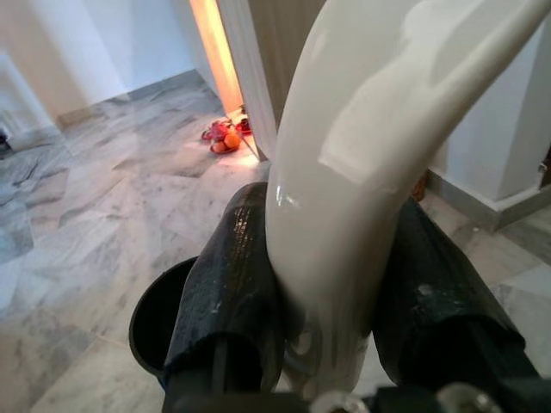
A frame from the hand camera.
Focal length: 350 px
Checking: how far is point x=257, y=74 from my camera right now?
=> Around 104.2 cm.
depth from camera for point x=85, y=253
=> Around 132.0 cm.
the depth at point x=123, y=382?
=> Around 88.2 cm.
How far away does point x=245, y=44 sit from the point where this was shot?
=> Around 105.1 cm.
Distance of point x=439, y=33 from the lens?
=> Around 6.7 cm.
